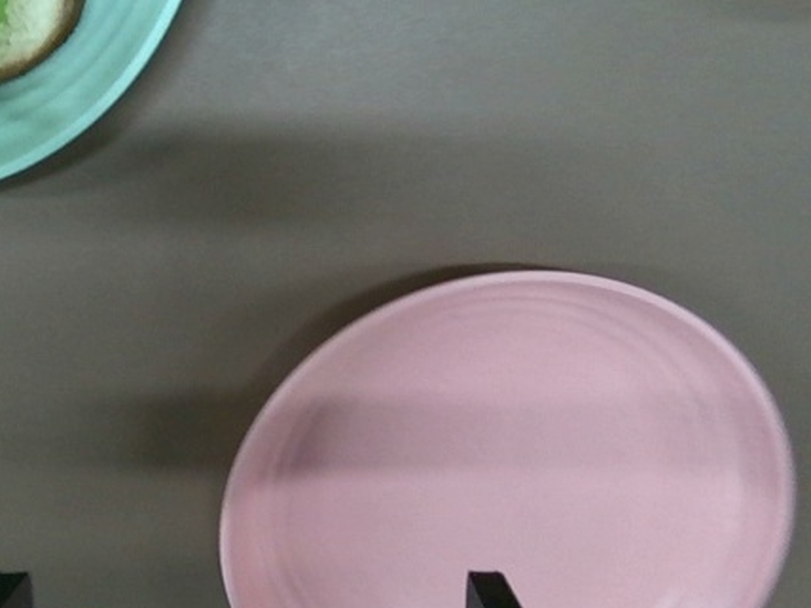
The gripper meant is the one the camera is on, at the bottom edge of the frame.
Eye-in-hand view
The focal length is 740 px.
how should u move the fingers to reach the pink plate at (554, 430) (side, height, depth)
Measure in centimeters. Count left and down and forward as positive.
[-10.3, -1.0, 10.3]
